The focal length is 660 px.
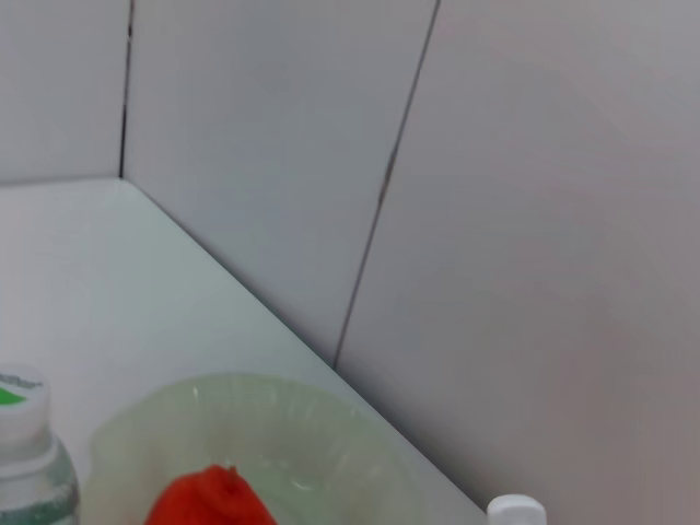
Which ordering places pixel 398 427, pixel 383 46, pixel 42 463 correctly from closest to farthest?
pixel 42 463
pixel 383 46
pixel 398 427

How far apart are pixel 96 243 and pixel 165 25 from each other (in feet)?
0.796

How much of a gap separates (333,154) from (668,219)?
28.5 cm

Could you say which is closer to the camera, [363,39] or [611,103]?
[611,103]

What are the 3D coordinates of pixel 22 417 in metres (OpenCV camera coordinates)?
(-0.135, 0.062, 0.271)

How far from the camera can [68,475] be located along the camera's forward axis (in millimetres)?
311

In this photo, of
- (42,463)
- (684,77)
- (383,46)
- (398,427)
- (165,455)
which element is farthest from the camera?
(398,427)

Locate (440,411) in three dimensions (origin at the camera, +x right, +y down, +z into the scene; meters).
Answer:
(0.069, 0.123, 0.554)

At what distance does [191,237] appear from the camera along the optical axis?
2.520 ft

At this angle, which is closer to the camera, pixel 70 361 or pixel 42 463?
pixel 42 463

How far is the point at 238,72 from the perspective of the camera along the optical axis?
64.4 centimetres

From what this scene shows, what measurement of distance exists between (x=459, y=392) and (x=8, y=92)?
22.11 inches

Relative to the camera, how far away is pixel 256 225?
679mm

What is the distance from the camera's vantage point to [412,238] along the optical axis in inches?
21.14

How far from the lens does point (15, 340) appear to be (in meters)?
0.554

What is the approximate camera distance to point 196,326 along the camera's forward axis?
626mm

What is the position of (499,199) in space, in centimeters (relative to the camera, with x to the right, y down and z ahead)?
(10.1, -4.6, 47.3)

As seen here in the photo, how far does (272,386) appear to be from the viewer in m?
0.506

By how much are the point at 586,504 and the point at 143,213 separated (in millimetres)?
564

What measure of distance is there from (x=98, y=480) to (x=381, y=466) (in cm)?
18.5

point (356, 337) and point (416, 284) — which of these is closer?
point (416, 284)

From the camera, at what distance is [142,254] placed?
0.708 meters

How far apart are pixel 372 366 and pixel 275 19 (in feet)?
1.061
